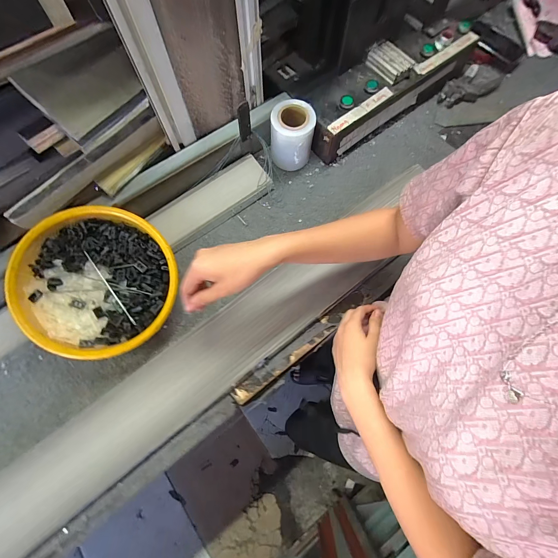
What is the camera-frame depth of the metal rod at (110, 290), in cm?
46.9
